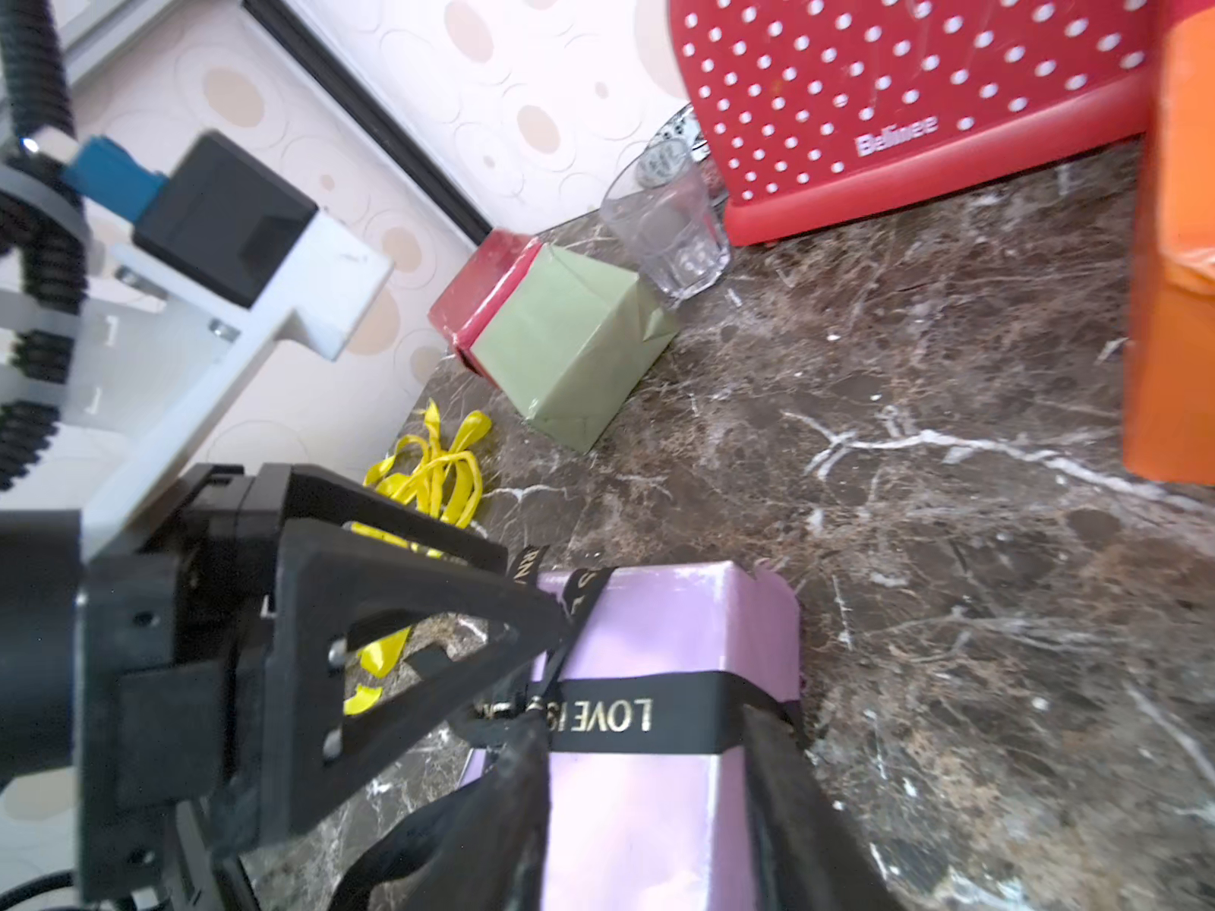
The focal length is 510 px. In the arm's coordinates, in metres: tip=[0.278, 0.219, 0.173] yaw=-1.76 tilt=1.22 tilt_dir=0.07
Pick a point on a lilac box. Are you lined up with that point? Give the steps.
Lilac box: at (646, 824)
Going straight down, the gripper lands at: (885, 825)
Error right in the image ≈ -0.059 m
Error up in the image ≈ -0.003 m
Image right, in the arm's axes = (cos(yaw), sin(yaw)) = (cos(-1.76), sin(-1.76)) = (-0.188, -0.982)
Image up, in the arm's axes = (-sin(yaw), cos(yaw)) = (0.982, -0.188)
Move = error right * image right + error up * image up = -0.059 * (-0.188, -0.982) + (-0.003) * (0.982, -0.188) = (0.008, 0.059) m
Target = tip + move = (0.278, 0.219) + (0.008, 0.059) = (0.286, 0.278) m
Distance to move = sqrt(0.008^2 + 0.059^2) = 0.060 m
Lined up (within 0.02 m)? 0.060 >= 0.02, so no
